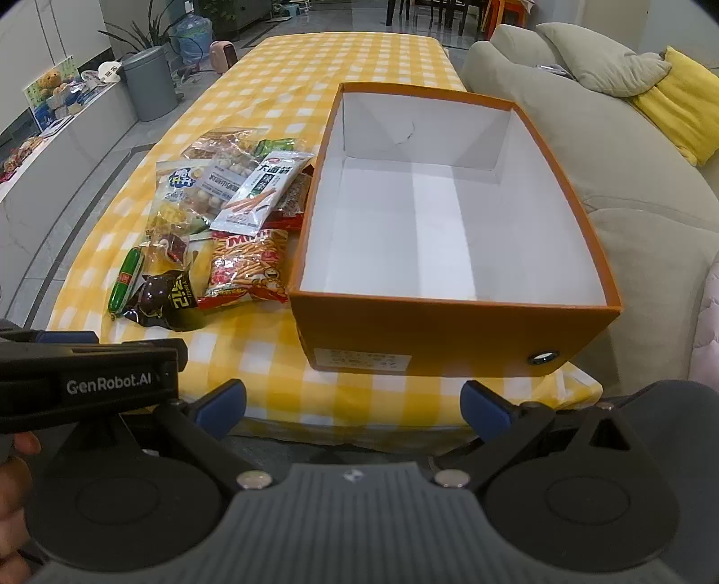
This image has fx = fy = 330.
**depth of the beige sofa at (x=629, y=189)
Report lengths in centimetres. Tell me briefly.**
43.2 cm from the camera.

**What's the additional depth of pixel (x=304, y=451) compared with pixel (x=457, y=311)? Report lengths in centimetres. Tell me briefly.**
Looks like 41.9 cm.

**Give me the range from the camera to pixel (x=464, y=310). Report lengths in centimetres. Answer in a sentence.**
That's 17.4 cm.

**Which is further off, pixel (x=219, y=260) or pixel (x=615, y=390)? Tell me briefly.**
Farther: pixel (x=615, y=390)

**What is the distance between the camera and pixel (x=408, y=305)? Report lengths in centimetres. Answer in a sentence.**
It's about 17.4 cm away.

